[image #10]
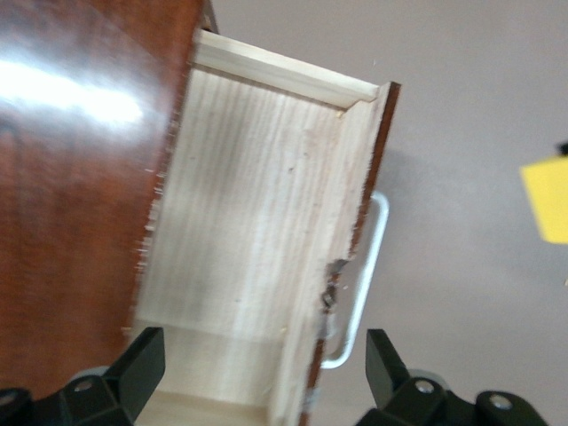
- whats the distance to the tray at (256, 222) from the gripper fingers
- About 16.9 centimeters.
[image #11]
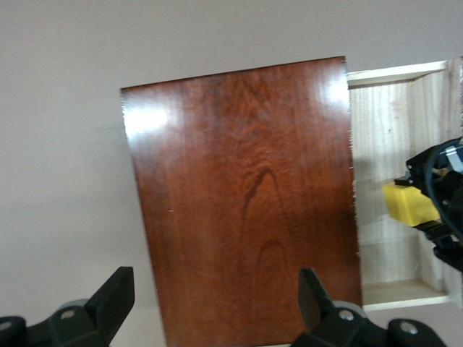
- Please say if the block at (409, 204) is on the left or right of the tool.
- Right.
